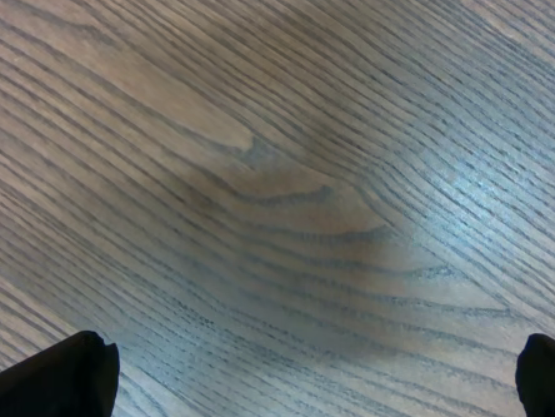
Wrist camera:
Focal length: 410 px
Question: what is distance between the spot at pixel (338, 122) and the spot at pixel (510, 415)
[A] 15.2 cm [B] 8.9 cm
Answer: [A]

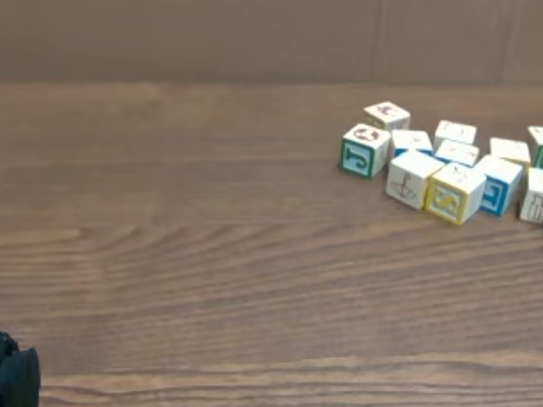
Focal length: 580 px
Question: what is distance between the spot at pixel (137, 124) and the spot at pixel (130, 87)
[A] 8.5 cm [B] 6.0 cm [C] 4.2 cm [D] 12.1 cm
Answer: [A]

